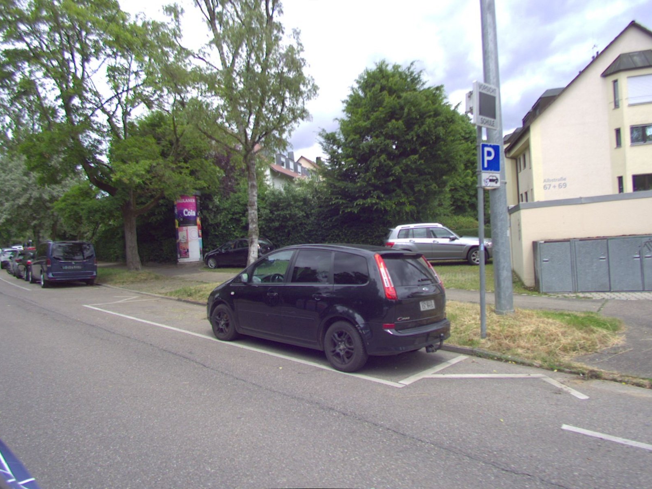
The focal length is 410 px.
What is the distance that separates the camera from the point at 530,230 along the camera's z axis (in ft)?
35.2

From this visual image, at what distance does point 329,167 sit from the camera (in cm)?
2344

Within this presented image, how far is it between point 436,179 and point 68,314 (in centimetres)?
1939

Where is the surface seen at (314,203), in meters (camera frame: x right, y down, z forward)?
(-0.72, -2.44, 24.87)

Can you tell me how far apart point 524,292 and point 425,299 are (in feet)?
20.8

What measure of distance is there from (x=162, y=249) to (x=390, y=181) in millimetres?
14903

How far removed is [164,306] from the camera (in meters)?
11.7

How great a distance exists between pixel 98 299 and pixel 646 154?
92.5 feet

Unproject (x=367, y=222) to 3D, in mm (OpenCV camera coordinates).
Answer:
(2405, -1274, 23862)

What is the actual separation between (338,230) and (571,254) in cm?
1540

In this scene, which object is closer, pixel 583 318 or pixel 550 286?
pixel 583 318

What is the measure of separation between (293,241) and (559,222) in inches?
631

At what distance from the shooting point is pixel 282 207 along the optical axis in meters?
23.4

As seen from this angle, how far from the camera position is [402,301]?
16.1ft

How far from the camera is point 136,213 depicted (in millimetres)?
18553

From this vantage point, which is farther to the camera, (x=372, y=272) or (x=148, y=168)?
(x=148, y=168)

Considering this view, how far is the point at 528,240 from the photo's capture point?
10.7m

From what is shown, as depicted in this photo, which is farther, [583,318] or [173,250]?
[173,250]

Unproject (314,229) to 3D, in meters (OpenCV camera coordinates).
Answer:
(-0.72, -0.90, 24.16)

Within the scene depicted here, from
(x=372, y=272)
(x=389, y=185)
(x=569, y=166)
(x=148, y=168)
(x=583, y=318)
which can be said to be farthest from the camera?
(x=569, y=166)

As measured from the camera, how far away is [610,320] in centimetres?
675

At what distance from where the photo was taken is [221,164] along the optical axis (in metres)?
26.9

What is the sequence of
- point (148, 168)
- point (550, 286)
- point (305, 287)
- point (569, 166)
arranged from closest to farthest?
point (305, 287), point (550, 286), point (148, 168), point (569, 166)
